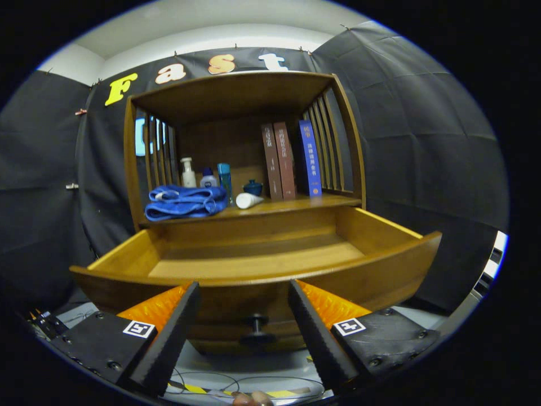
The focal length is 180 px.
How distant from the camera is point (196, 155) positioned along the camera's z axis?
670mm

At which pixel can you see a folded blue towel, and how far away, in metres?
(185, 202), 0.375 metres

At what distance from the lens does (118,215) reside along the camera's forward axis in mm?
929

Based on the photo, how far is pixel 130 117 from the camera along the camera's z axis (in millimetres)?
308

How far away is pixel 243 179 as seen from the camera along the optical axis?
706 millimetres

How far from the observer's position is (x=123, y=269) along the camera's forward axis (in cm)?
23.6

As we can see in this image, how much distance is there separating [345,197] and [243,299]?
0.418 metres

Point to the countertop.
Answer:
(319, 202)

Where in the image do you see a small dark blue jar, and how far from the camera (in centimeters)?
(252,187), 59.7 centimeters

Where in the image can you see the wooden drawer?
(251, 277)

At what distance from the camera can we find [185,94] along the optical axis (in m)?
0.378

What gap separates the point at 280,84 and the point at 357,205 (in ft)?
1.346

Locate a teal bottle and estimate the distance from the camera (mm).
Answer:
[224,180], 573 mm

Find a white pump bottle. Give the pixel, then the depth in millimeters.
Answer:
[187, 172], 558 millimeters

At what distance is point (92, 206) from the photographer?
85.0 centimetres

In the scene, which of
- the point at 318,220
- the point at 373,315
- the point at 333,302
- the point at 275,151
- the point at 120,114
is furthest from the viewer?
the point at 120,114

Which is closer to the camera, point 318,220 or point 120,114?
point 318,220

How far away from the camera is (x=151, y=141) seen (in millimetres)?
461

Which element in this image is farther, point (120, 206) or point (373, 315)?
point (120, 206)

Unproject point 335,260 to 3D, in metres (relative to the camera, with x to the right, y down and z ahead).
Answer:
(0.140, 0.135, 0.353)

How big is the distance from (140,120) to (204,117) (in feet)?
2.351

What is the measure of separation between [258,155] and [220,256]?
1.521 feet

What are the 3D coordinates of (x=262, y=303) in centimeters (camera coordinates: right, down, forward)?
(-0.4, 10.0, 14.0)
